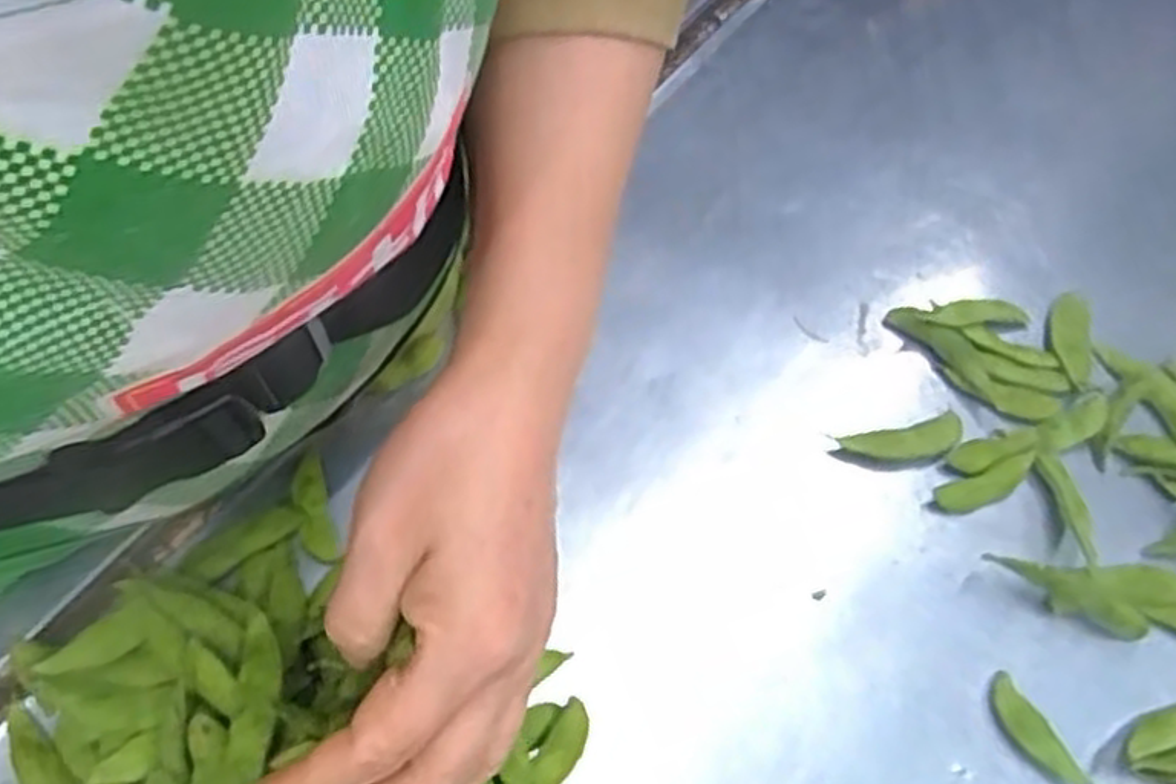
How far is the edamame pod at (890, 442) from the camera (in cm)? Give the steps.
Opposite edges: (833, 451), (962, 420)
Actual size ≈ 5.7 cm
Size in the image = √((962 - 833)² + (451 - 420)²) = 133 px
Focal length ≈ 1030 px
Depth = focal length × actual size / size in the image = 1030 × 5.7 / 133 = 44.1 cm
